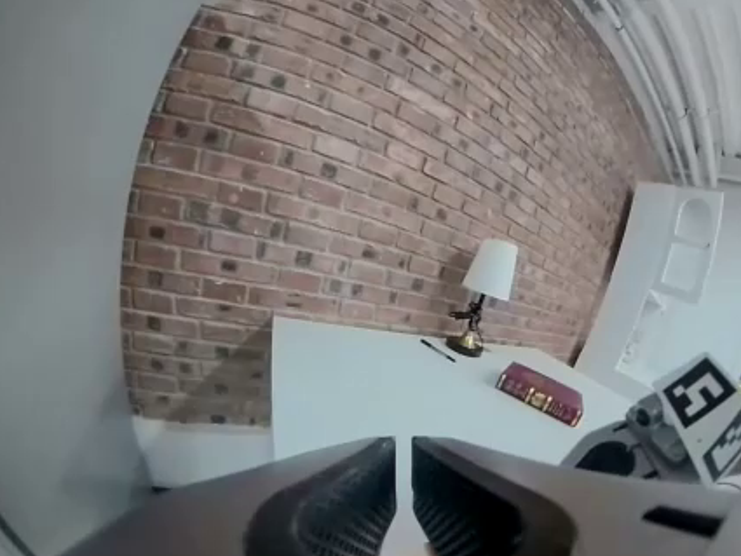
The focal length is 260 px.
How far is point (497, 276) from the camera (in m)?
0.760
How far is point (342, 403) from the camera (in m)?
0.415
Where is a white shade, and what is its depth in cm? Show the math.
Location: (490, 274)
Edge pixels: (473, 261), (513, 273)
Span in the image = sqrt((513 - 473)^2 + (273 - 261)^2) = 42 px
Actual span: about 13.0 cm
Distance = focal length * actual span / span in the image = 260 * 13.0 / 42 = 80.5 cm
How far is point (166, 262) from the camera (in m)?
0.505
